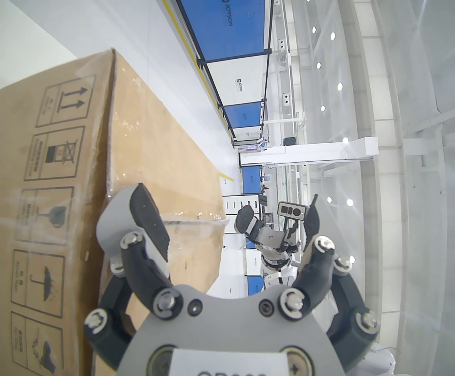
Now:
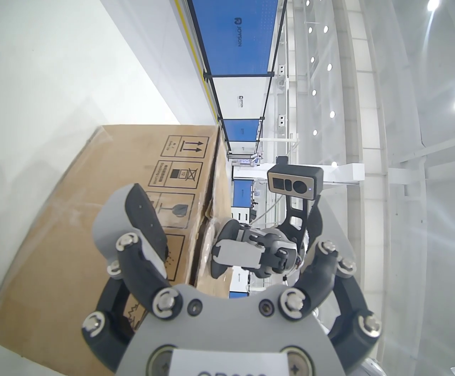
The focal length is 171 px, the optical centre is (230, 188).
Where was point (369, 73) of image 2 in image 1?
[376, 38]
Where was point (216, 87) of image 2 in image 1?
[212, 73]
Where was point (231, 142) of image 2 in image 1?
[234, 129]
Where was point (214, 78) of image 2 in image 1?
[208, 64]
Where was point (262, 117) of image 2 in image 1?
[264, 99]
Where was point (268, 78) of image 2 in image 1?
[265, 56]
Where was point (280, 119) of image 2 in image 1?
[285, 98]
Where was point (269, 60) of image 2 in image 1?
[265, 36]
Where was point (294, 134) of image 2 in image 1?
[301, 112]
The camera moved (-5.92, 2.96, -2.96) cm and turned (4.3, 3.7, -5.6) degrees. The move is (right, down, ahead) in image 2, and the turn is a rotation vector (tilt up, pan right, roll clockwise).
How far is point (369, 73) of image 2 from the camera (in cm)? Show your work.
Match in image 1: (376, 38)
Lens distortion: too large to triangulate
Depth ~ 398.7 cm
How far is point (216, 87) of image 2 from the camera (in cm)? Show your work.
Match in image 1: (212, 73)
Lens distortion: small
Without the rotation = (212, 73) rotated by (-4.3, -3.7, 5.6) degrees = (212, 88)
Shift in x = 212 - 216 = -4 px, too small to triangulate
Depth ~ 285.3 cm
